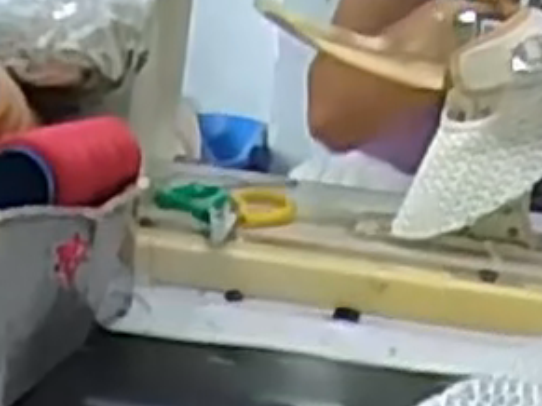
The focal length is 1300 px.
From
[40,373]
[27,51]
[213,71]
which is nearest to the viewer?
[40,373]

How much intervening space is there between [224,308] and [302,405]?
0.355 ft

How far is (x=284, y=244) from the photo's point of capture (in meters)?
0.92

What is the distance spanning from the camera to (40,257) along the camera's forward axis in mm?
697

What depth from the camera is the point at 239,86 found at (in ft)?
7.93

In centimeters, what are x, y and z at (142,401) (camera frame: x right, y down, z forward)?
(-7.5, 11.6, 77.0)

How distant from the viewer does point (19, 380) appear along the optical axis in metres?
0.71

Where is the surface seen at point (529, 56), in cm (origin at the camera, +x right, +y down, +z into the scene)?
(18.1, -10.2, 90.3)

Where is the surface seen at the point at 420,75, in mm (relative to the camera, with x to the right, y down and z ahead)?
(116, -99, 1011)

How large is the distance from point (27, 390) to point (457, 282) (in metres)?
0.31

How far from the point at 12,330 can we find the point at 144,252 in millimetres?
219

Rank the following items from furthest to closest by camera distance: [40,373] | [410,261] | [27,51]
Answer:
[410,261] > [27,51] > [40,373]

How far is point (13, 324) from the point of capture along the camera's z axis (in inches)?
27.26

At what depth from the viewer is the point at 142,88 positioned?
0.96m

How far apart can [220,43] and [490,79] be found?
1.51 meters

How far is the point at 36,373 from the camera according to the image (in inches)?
28.81

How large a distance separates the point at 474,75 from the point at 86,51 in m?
0.27

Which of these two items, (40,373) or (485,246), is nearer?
(40,373)

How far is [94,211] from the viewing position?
0.73 meters

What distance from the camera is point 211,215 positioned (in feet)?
3.13

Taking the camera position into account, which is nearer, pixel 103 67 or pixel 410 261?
pixel 103 67

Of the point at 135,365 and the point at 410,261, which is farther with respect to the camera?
the point at 410,261

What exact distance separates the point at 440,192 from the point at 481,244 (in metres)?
0.05
